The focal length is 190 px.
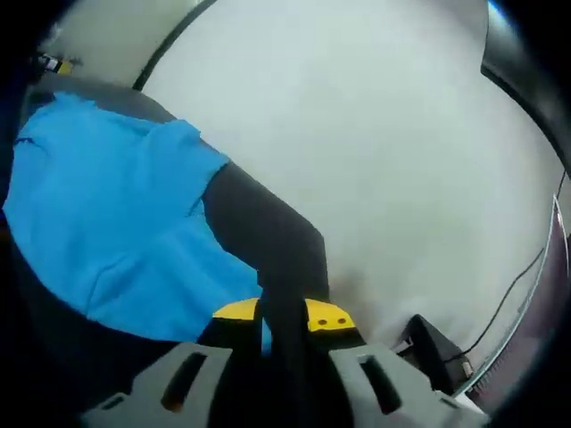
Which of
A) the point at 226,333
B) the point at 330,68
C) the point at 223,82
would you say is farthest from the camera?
the point at 223,82

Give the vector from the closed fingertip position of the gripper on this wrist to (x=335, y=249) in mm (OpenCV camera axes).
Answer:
(181, 80, 558)

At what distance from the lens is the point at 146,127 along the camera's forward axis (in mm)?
336

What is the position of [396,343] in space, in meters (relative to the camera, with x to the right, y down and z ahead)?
(0.617, 0.716, 0.709)

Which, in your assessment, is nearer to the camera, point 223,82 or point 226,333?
point 226,333

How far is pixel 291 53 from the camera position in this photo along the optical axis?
1.770 feet

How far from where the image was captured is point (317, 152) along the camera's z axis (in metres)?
0.618

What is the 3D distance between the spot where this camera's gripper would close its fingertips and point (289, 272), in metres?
0.186

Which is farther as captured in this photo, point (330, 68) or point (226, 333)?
point (330, 68)

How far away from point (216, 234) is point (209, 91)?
0.695 m

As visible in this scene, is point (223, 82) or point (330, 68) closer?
point (330, 68)

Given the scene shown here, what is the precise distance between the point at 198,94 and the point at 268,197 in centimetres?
57.2

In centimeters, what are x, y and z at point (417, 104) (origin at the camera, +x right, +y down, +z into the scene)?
(51.2, -41.6, 49.4)

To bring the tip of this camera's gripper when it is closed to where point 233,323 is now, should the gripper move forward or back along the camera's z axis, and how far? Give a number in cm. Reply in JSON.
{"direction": "back", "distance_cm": 5.2}

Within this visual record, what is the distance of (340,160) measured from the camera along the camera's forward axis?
1.999 feet

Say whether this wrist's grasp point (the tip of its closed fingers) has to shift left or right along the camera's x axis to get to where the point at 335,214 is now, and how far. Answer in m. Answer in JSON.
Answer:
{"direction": "right", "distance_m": 0.173}

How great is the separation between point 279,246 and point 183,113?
2.430 feet

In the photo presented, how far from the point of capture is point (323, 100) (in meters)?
0.570

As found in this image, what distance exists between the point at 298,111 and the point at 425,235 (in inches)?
26.88

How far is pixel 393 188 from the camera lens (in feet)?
1.939

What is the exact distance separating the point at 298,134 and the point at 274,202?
0.258 meters

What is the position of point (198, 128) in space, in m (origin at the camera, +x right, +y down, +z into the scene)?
(-0.357, -0.353, 0.673)

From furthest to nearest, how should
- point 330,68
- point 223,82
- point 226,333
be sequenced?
point 223,82
point 330,68
point 226,333

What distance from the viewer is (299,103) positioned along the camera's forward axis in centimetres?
58.9

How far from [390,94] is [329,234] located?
58.8 cm

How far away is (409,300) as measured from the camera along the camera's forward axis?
67.1 cm

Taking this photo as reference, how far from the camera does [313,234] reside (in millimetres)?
579
